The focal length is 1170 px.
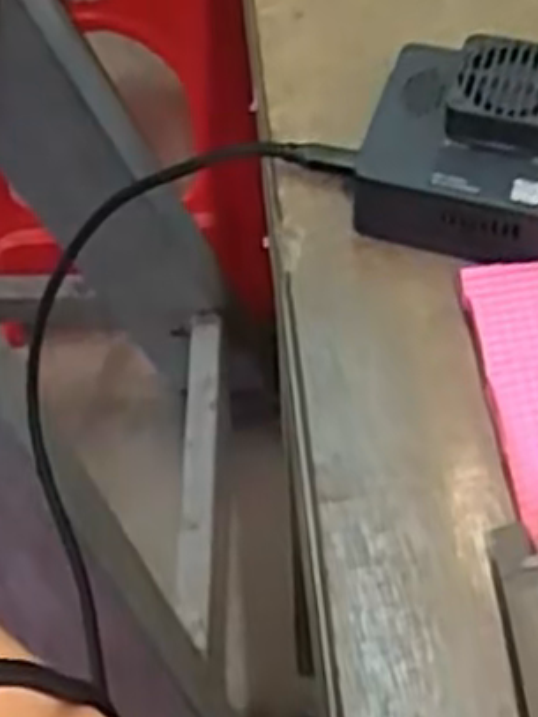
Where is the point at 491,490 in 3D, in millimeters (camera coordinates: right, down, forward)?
(68, 40, 366)

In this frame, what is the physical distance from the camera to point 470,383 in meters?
0.386

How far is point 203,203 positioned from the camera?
1.109 metres

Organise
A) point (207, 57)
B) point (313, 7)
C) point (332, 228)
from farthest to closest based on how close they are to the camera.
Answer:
point (207, 57) > point (313, 7) > point (332, 228)

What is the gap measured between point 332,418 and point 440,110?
114 mm

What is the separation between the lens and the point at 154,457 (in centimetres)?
120.5

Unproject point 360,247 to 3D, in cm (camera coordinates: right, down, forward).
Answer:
(3.3, -4.0, 42.0)

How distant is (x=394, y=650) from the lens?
34.0 cm

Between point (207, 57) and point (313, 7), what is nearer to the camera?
point (313, 7)

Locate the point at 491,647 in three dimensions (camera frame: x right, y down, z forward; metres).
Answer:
(0.062, 0.079, 0.339)

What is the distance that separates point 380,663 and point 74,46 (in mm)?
545

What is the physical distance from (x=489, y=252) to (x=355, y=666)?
5.79 inches

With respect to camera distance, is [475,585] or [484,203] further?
[484,203]

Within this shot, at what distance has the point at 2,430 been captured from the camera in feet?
2.047

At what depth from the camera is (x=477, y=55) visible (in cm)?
40.5

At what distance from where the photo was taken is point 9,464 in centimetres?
64.8

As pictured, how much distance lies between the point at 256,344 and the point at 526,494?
0.819 metres

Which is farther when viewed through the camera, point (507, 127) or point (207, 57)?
point (207, 57)

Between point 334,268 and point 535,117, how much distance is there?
0.087m

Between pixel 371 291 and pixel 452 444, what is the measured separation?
2.58 inches

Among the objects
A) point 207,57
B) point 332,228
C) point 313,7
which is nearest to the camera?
point 332,228

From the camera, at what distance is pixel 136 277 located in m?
1.020

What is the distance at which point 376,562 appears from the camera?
354mm
